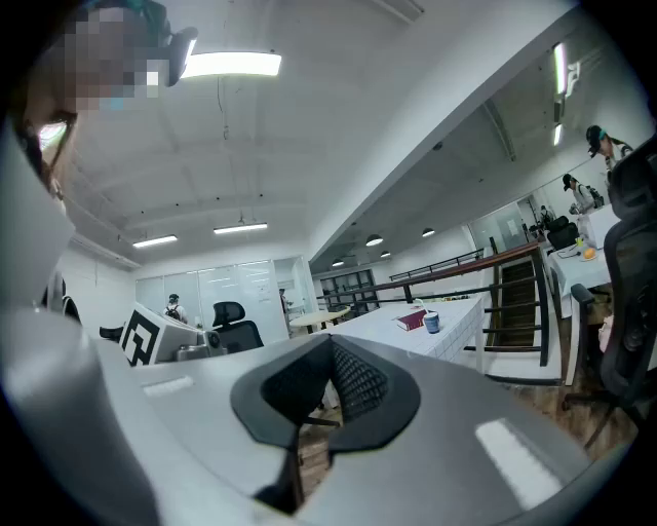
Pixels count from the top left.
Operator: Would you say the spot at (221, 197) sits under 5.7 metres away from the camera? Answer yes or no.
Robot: Yes
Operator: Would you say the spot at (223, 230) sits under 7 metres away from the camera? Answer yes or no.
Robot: Yes
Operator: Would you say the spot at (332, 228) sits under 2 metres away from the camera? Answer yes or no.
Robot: No
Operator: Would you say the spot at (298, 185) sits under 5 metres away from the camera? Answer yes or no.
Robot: Yes
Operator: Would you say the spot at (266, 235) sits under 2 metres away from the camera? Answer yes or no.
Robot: No
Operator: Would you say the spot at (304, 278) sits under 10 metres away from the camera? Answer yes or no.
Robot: Yes
